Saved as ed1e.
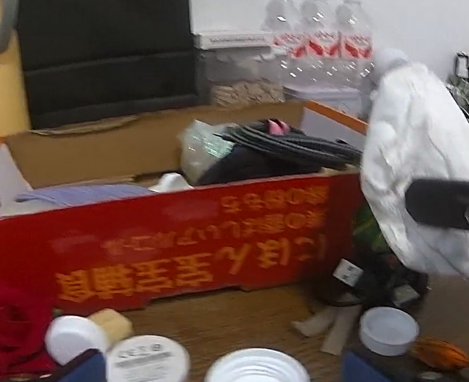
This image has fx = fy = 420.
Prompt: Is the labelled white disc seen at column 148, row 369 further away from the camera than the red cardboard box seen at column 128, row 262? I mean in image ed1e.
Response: no

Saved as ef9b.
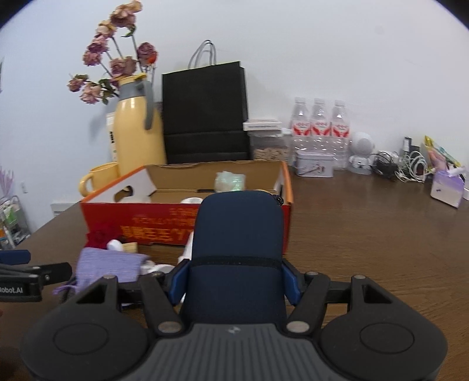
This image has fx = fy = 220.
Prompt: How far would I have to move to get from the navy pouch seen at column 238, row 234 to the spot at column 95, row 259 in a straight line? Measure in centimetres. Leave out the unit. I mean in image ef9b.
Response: 20.0

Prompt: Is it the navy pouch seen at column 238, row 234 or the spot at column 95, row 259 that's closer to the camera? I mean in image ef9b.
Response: navy pouch seen at column 238, row 234

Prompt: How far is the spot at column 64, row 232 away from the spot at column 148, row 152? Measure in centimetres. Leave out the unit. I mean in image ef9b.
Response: 29.1

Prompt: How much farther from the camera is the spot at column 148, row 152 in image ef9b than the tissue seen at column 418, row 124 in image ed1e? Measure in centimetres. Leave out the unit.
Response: 34.8

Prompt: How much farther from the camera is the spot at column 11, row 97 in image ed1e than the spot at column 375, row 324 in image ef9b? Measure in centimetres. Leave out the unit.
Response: 36.3

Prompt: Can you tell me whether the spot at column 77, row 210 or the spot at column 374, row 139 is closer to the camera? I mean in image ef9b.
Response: spot at column 77, row 210

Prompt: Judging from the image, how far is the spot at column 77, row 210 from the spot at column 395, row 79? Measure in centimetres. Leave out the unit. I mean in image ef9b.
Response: 107.0

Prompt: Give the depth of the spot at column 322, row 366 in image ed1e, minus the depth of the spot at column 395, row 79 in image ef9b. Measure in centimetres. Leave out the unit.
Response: -30.8

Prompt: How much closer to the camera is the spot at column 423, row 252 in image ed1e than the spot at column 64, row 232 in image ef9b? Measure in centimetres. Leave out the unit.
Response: 19.5

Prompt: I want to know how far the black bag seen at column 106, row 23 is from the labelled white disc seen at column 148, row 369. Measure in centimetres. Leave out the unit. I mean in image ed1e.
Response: 48.1

